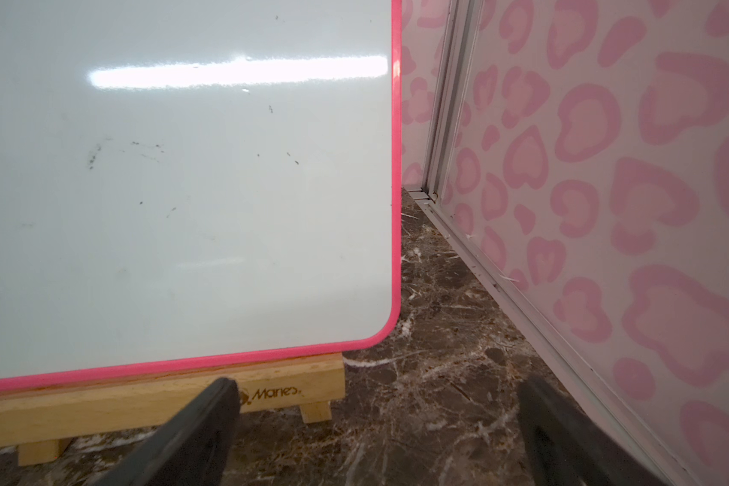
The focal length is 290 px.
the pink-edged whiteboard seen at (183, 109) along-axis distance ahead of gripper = 10cm
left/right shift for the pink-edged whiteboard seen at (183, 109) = left by 10cm
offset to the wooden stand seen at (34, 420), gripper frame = left by 16cm / down by 5cm / forward by 2cm
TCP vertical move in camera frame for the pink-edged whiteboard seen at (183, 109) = up
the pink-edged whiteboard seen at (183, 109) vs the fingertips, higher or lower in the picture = higher
